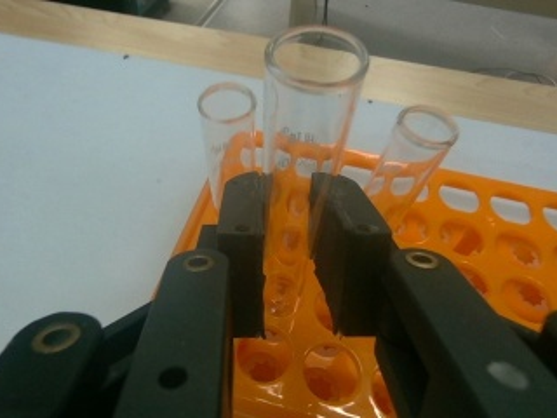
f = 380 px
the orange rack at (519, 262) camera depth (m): 0.156
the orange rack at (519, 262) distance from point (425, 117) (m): 0.095
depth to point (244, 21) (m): 1.776
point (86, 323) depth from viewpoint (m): 0.061
